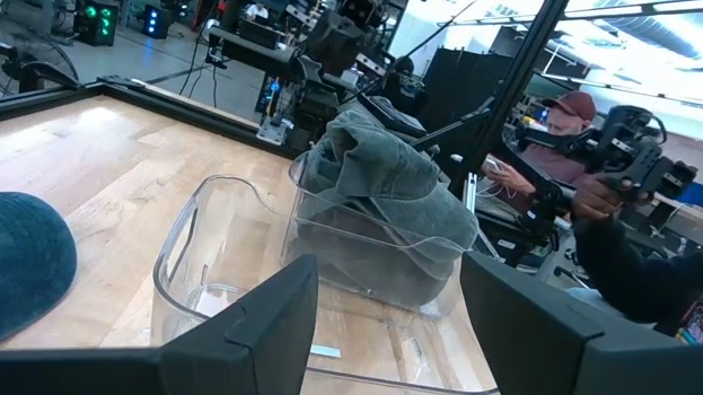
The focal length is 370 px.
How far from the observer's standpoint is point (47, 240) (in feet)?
0.891

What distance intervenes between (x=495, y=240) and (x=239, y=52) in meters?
0.922

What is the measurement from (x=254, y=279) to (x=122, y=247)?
126mm

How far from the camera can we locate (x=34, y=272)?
253 mm

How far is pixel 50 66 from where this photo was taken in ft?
1.874

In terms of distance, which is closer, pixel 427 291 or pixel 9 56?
pixel 427 291

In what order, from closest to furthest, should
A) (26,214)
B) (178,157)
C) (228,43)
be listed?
1. (26,214)
2. (178,157)
3. (228,43)

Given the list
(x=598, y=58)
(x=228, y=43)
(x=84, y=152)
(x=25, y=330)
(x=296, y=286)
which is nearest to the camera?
(x=296, y=286)

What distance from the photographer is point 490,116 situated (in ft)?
2.432

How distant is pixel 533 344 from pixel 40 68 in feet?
2.476

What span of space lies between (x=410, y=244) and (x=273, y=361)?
12.67 inches

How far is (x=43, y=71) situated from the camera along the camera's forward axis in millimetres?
566

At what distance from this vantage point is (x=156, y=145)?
1.867ft

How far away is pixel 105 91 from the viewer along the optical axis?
0.662 metres

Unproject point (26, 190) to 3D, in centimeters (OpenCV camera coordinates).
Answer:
(-32.4, -0.7, 36.0)

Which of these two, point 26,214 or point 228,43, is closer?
point 26,214

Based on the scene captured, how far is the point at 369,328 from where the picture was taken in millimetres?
373

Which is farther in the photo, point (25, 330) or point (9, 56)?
point (9, 56)

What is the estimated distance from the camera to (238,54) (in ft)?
3.704

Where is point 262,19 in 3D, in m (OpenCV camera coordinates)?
(-0.274, -0.544, 1.118)

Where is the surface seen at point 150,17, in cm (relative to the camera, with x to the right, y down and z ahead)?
(-243.1, -217.6, 439.6)

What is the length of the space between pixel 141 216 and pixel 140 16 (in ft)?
16.959

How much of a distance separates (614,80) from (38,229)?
16.173 feet
